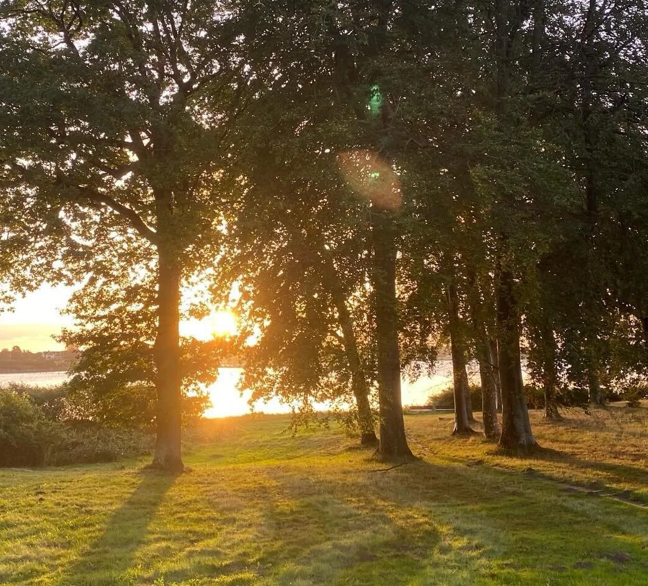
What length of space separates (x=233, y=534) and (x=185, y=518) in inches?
81.5

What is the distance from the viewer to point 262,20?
18.5m

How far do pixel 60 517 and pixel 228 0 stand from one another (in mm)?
14833

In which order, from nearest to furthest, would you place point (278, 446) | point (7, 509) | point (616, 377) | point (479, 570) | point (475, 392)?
point (479, 570), point (7, 509), point (616, 377), point (278, 446), point (475, 392)

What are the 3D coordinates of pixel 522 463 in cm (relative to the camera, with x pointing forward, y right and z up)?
(1993, 569, -487)

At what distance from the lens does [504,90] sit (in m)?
18.9

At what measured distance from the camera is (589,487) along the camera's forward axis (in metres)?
15.9

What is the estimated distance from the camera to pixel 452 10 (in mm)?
18170

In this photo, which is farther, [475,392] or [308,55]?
[475,392]

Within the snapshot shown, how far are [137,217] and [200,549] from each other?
12979mm

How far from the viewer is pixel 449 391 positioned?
52164 millimetres

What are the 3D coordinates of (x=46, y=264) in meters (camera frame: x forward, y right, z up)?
(22.32, -9.30, 0.97)

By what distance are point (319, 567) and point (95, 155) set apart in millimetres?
14564

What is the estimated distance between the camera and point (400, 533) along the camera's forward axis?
1184 centimetres

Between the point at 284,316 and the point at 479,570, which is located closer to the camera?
the point at 479,570

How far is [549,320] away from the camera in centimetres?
1775

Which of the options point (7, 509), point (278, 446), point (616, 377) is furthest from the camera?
point (278, 446)

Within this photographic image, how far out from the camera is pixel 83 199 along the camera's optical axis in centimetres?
2044

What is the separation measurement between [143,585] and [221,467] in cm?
1498

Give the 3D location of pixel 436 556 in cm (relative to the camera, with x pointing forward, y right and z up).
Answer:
(1021, 163, -384)

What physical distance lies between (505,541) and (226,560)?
4.36 metres

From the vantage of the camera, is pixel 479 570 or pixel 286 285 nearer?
pixel 479 570

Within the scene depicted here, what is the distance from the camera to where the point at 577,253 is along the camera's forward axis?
18.2m
